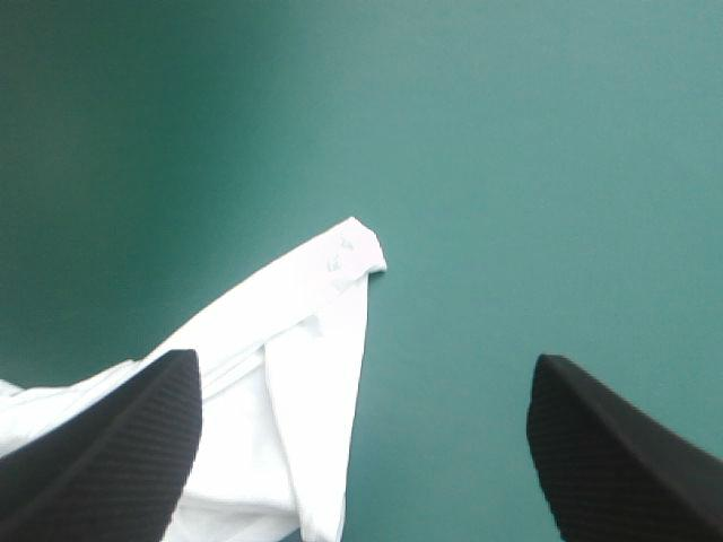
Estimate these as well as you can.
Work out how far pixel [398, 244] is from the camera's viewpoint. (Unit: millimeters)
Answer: 436 mm.
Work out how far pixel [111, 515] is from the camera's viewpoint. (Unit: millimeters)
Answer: 83 mm.
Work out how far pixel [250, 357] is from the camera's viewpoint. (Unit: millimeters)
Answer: 398 mm.
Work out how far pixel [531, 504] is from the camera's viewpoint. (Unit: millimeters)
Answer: 379 mm.
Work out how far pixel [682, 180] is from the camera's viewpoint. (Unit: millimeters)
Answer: 466 mm.
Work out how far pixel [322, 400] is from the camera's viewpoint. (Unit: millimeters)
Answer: 387 mm.
